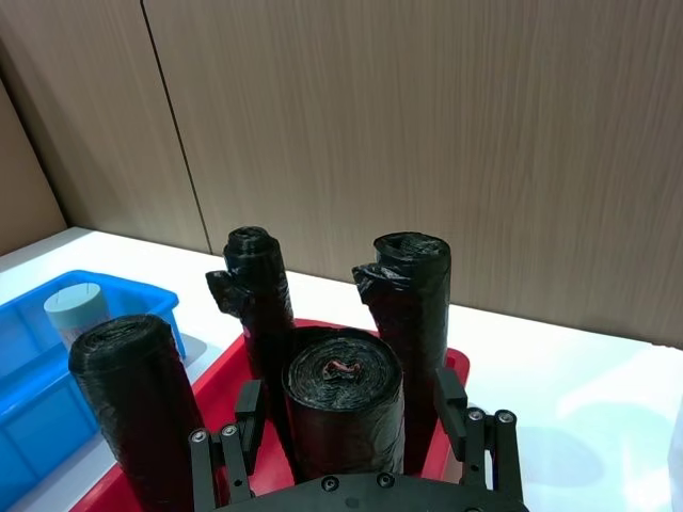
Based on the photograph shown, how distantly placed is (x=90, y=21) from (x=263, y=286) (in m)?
0.51

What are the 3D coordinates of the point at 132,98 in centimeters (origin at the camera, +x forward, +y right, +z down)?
(58.3, -28.9, -22.1)

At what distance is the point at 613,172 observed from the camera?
33.9 cm

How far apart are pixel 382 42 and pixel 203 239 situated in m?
0.41

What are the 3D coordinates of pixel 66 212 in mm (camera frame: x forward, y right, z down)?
(829, -543, -87)

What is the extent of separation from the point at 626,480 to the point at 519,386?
98mm

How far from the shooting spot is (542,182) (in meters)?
0.37

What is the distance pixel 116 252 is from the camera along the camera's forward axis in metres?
0.70

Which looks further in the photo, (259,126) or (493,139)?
(259,126)

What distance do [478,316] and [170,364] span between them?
0.34 metres

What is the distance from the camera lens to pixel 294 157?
19.40 inches

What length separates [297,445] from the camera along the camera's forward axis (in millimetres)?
166

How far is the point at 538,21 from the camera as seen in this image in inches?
12.52

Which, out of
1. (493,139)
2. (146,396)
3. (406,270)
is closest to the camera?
(146,396)

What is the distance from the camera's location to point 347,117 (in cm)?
43.6

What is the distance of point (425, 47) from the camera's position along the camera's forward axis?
367mm

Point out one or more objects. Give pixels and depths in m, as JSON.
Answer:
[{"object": "black cylinder", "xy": [342, 390], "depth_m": 0.153}]

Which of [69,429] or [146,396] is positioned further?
[69,429]
